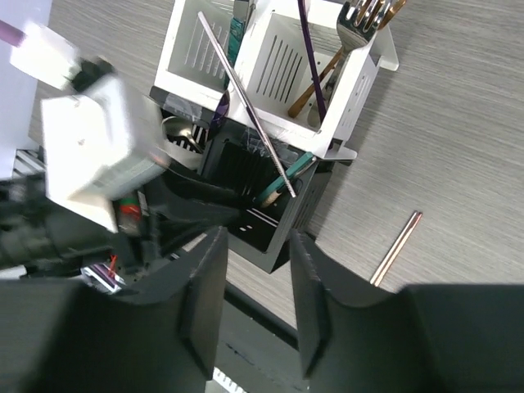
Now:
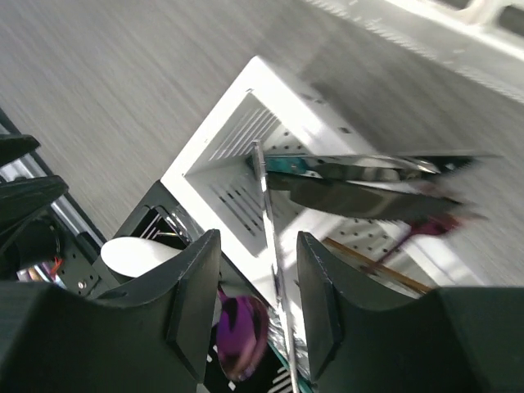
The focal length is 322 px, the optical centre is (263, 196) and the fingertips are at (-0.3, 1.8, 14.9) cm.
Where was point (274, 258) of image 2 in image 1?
[235, 84]
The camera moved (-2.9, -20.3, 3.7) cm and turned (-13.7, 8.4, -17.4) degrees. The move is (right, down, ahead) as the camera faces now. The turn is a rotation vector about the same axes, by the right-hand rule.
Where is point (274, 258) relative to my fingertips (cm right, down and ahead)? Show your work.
Same point in image 1: (235, 84)
Lens distortion: small
Without the rotation = (235, 84) rotated by (13.7, -8.4, 17.4) degrees = (233, -26)
Disparity in y = -26 - 258 = -284 px
Pixels from centre = -26 - 196 = -222 px
Depth = (focal length * move down - pixels from centre * move ahead) / disparity = (322 * (-20.3) - (-222) * 3.7) / (-284) = (-6536.6 - (-821.4)) / (-284) = -5715.2 / (-284) = 20.1 cm
Right of the camera = (x - centre x) * depth / focal length = (274 - 263) * 20.1 / 322 = 0.7 cm
Down from the camera = (y - centre y) * depth / focal length = (258 - 196) * 20.1 / 322 = 3.9 cm
From the fingertips = (right, down, depth) - fingertips = (0.7, 3.9, 20.1) - (-0.3, 1.8, 14.9) = (1.0, 2.1, 5.2) cm
If I closed now, would that point be between the fingertips? no
